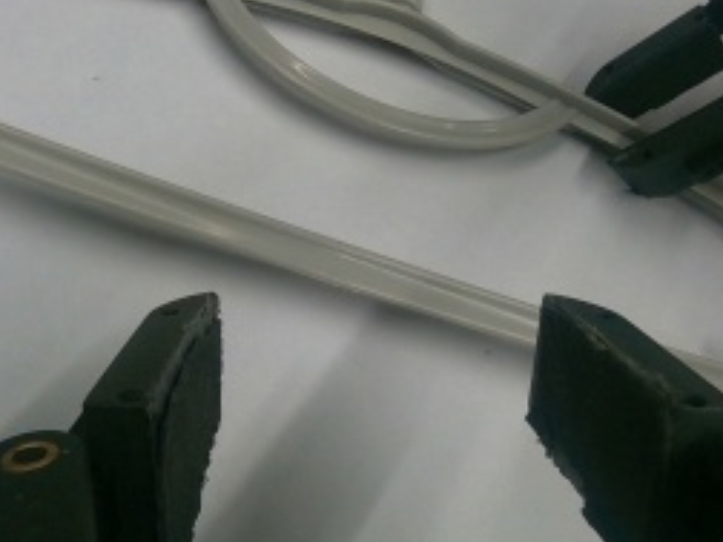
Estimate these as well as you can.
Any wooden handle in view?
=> no
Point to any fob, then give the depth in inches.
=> I don't see the fob anywhere in the frame.
Camera-to-straight bar near (150,207) range (inches)?
=> 5.7 inches
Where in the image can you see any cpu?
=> I can't tell, because I don't see any cpu.
Say which is more distant from the camera: the spot at (164,374) or the spot at (61,302).
=> the spot at (61,302)
